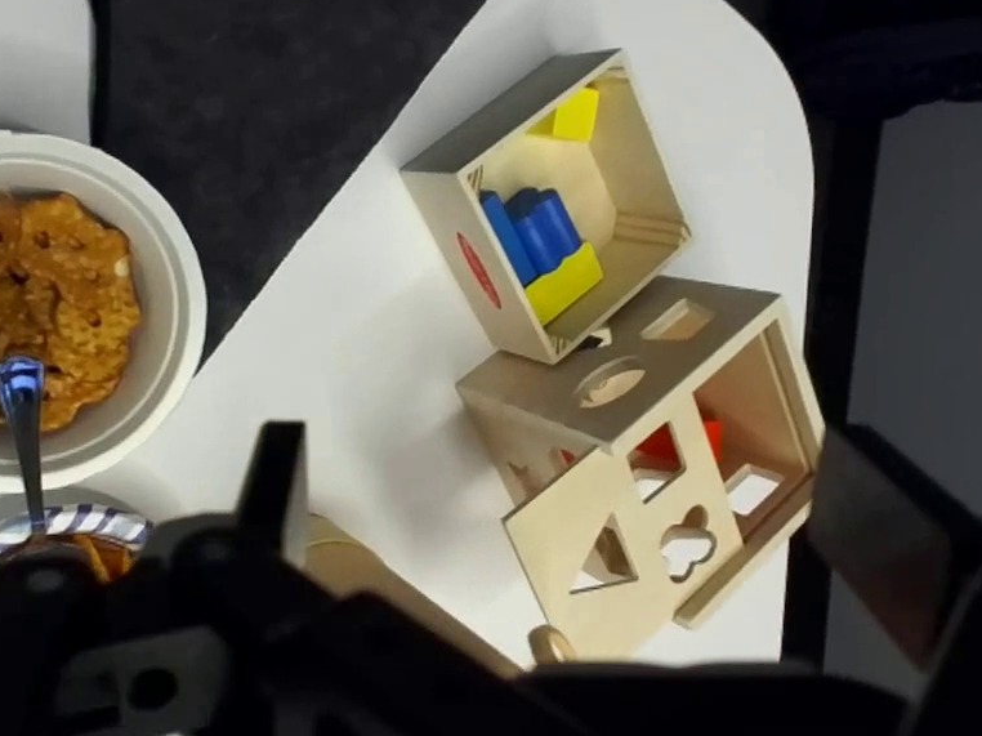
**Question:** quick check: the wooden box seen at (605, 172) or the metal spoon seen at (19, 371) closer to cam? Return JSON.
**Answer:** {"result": "metal spoon"}

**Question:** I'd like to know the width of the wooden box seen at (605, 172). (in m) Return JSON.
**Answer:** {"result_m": 0.144}

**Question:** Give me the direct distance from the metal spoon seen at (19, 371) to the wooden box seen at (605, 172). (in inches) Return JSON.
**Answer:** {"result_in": 15.3}

